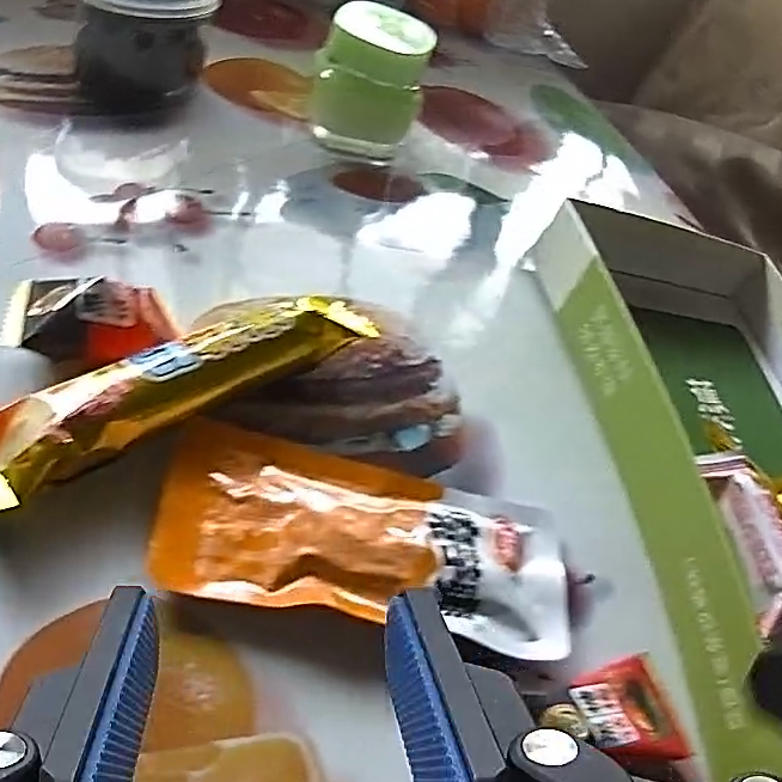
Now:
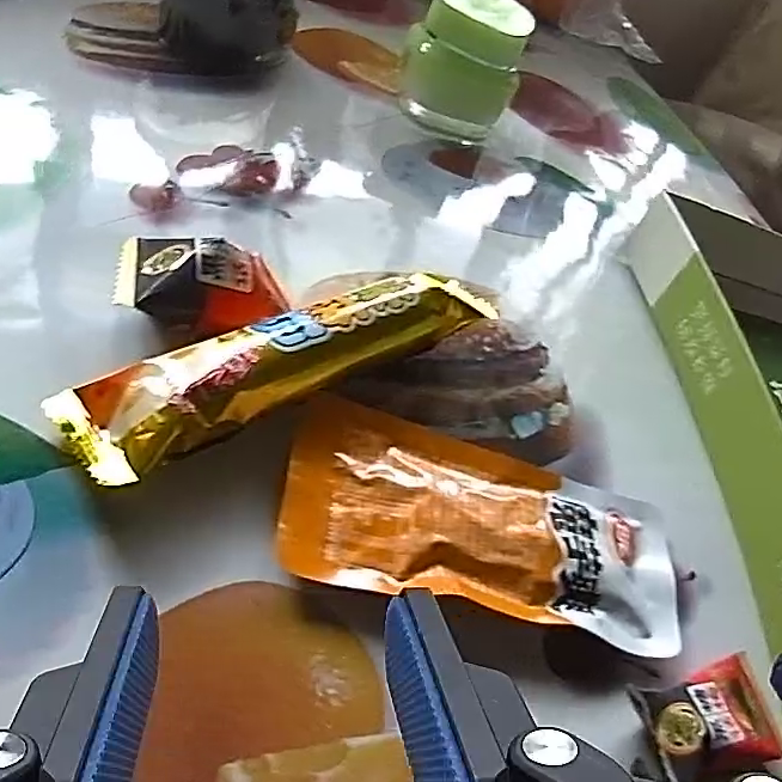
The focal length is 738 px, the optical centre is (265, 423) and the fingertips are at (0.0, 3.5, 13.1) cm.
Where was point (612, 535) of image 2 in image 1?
[496, 541]
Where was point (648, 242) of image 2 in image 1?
[553, 249]
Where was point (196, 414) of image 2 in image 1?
[72, 443]
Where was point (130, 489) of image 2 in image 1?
[13, 513]
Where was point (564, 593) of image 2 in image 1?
[442, 600]
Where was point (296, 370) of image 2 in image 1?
[170, 398]
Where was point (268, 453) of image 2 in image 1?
[145, 476]
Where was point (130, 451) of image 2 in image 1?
[13, 479]
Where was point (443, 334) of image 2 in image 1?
[323, 354]
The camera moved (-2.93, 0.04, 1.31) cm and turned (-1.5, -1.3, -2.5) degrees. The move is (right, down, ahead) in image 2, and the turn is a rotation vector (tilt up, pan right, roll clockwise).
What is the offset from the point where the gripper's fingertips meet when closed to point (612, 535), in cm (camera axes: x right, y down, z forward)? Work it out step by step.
In image 1: (496, 541)
Lens distortion: too large to triangulate
Depth ≈ 19.7 cm
Right of the camera ≈ 10.2 cm
Down from the camera ≈ 3.3 cm
From the fingertips = (right, down, depth) - fingertips = (10.2, 3.3, 19.7) - (0.0, 3.5, 13.1) = (10.2, -0.2, 6.6) cm
Between the fingers? no
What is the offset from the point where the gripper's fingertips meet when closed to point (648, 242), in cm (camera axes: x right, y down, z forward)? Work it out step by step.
In image 1: (553, 249)
Lens distortion: too large to triangulate
Depth ≈ 27.6 cm
Right of the camera ≈ 16.3 cm
Down from the camera ≈ -7.7 cm
From the fingertips = (right, down, depth) - fingertips = (16.3, -7.7, 27.6) - (0.0, 3.5, 13.1) = (16.3, -11.2, 14.5) cm
Between the fingers? no
